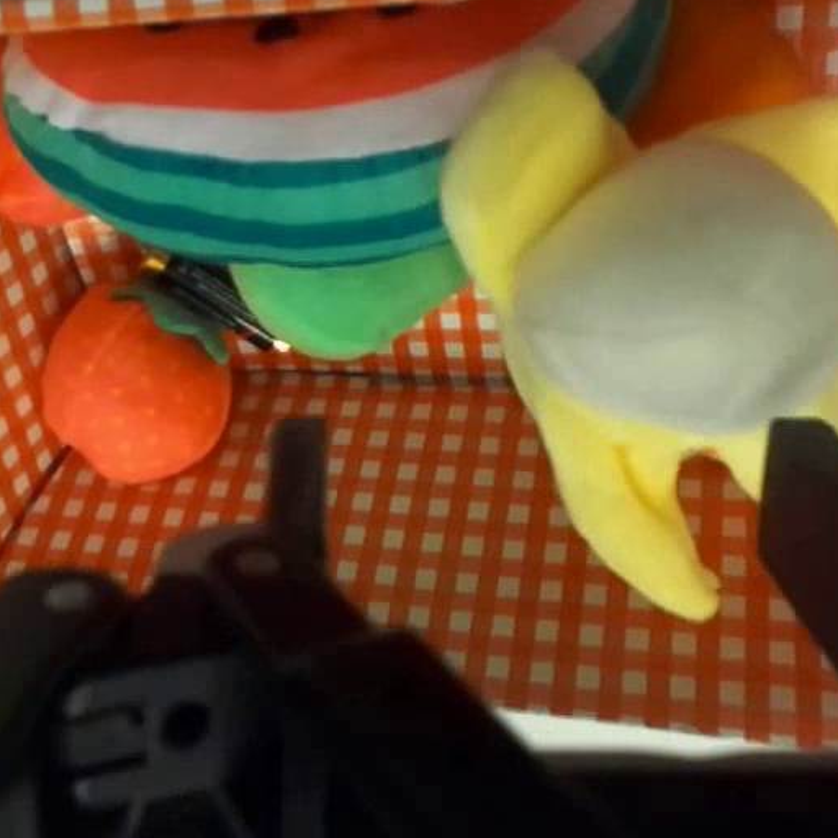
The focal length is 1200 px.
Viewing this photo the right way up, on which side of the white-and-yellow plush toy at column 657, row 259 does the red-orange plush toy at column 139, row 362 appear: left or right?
Left
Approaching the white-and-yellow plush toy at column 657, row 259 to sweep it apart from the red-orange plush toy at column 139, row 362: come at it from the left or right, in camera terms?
Left
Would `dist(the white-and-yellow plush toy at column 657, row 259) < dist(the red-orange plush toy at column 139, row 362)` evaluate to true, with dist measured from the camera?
Yes
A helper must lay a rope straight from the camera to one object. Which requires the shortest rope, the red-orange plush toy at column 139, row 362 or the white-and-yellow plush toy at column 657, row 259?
The white-and-yellow plush toy
